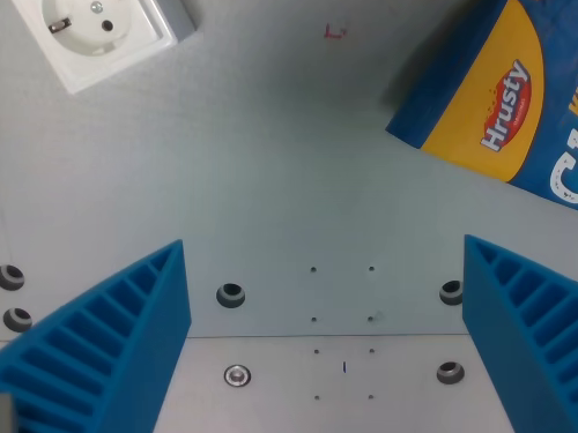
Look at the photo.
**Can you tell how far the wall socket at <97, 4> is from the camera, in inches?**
13.3 in

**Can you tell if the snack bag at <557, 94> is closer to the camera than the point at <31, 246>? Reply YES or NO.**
YES

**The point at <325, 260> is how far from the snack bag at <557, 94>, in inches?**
6.5 in

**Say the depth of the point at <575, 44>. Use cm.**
34.3 cm

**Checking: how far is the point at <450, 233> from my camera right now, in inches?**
16.6 in

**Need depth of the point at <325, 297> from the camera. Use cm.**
44.1 cm

